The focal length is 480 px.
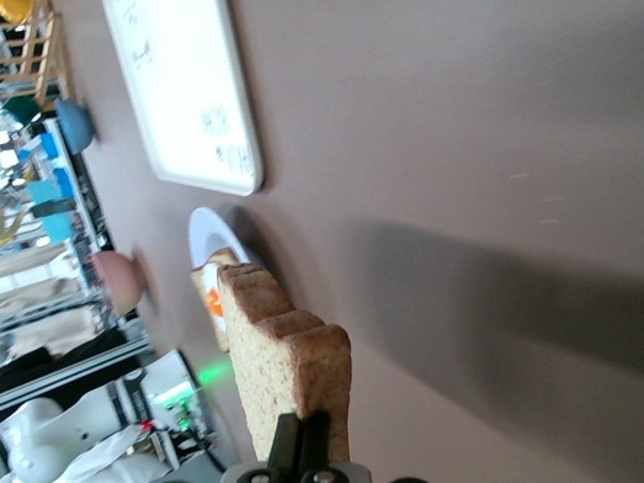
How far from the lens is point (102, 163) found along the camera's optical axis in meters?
1.25

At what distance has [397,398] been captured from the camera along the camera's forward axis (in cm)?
37.0

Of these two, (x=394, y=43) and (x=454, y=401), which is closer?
(x=394, y=43)

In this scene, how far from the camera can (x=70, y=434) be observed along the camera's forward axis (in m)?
1.03

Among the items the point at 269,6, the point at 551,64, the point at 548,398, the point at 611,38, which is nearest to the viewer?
the point at 611,38

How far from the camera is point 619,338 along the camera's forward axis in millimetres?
198

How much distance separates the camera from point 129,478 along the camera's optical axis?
1004mm

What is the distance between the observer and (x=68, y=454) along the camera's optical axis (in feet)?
3.31

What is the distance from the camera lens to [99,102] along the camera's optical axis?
1.03 m

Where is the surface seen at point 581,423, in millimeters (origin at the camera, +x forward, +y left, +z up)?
(228, -130, -91)

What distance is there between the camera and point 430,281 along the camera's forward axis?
293 mm

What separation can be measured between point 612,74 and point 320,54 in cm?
19.1

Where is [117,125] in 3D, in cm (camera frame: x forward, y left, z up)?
(93.1, 39.0, 22.2)

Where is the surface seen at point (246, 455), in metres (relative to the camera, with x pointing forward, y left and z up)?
(0.925, 0.148, -0.423)

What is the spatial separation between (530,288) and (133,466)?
41.50 inches

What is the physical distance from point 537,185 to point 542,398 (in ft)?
0.38

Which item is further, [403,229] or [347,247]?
[347,247]

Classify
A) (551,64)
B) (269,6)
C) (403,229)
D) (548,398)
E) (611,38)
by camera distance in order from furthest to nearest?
(269,6)
(403,229)
(548,398)
(551,64)
(611,38)

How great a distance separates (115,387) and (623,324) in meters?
1.14

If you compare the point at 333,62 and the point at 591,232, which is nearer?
the point at 591,232

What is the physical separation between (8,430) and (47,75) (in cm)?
85.3

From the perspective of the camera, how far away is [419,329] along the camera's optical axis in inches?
12.54
